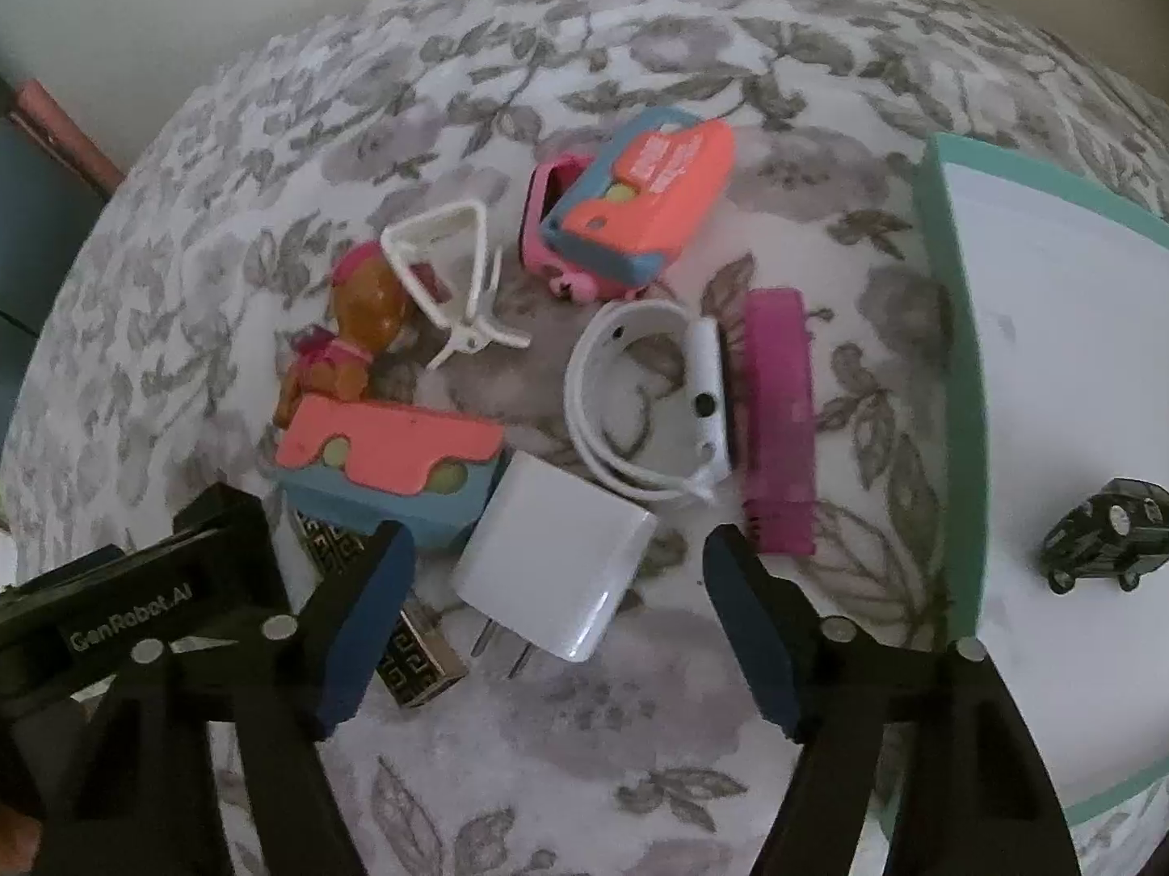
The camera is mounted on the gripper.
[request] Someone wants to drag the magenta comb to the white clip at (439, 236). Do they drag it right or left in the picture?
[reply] Left
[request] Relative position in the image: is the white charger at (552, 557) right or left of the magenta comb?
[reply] Left
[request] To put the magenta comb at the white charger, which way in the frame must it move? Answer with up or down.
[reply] Down
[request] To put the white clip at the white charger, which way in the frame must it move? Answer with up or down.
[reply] Down
